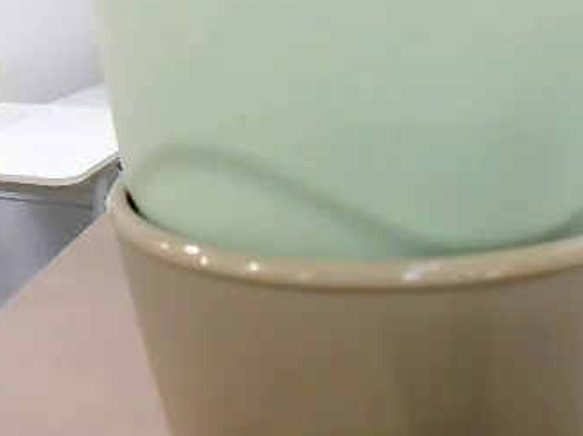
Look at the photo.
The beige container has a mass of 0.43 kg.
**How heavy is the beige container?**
0.43 kg

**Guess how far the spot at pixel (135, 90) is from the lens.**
69 millimeters.

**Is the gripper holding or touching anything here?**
No gripper fingers are visible, so I can't tell whether it is holding or touching anything.

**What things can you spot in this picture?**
I can see a pale green container sitting inside a glossy beige one, a brownish surface, and a white tabletop in the background.

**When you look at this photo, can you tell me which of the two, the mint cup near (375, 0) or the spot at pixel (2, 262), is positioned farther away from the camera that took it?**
The spot at pixel (2, 262).

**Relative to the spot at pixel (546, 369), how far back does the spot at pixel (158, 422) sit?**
426 millimeters.

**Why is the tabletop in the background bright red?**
The tabletop in the background is actually white, not red.

